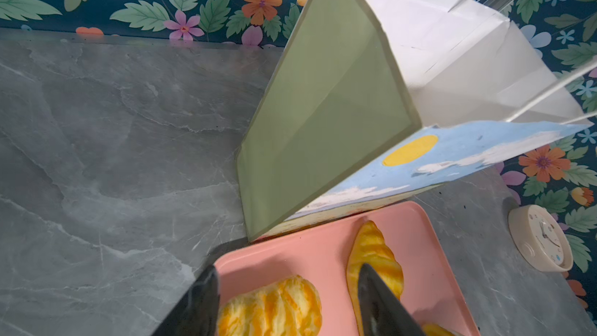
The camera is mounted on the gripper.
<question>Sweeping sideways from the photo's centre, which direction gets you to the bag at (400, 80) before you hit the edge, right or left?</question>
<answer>right</answer>
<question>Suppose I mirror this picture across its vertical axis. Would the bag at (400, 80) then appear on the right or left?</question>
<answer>left</answer>
